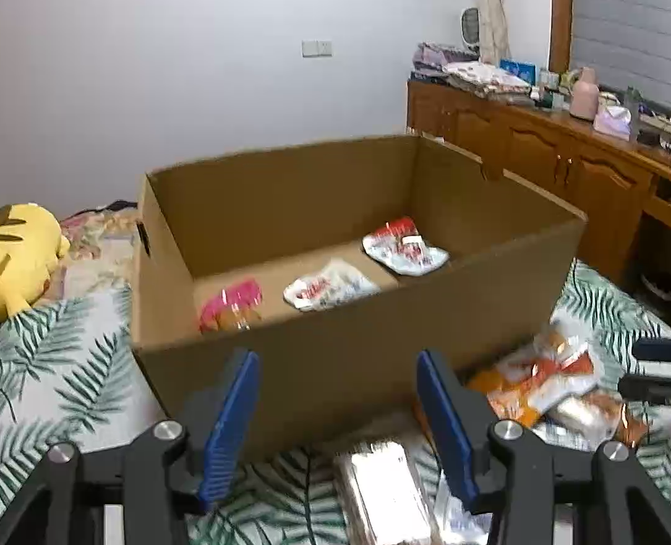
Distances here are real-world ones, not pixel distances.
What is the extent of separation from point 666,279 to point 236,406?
184.4cm

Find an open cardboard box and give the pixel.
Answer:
[467,305]

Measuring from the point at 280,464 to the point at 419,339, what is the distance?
0.12 metres

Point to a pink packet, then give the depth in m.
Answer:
(232, 302), 0.314 m

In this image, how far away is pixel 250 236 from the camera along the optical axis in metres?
0.39

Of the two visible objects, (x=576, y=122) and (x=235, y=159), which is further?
(x=576, y=122)

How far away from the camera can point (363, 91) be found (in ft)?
6.74

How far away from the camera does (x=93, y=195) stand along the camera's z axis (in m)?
1.71

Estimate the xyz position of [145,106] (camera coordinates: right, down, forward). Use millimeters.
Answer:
(-954, -819, 1600)

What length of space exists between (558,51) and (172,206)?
203.2 centimetres

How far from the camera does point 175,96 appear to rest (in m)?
1.64

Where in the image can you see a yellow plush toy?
[6, 262]

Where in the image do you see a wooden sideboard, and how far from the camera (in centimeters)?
(590, 175), 119.7 centimeters

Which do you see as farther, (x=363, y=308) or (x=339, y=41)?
(x=339, y=41)

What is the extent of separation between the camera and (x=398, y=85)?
6.913 ft

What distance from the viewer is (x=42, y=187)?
1539mm

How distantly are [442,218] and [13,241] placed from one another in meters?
0.96

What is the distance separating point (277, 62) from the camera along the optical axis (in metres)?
1.77

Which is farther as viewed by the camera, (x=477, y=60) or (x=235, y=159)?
(x=477, y=60)

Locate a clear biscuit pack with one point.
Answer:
[389,503]

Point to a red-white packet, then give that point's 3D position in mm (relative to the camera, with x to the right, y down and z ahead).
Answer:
[405,250], at (77, -24, 413)

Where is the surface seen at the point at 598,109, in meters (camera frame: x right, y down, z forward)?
(1.152, -0.703, 1.256)

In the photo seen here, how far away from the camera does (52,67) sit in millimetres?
1251
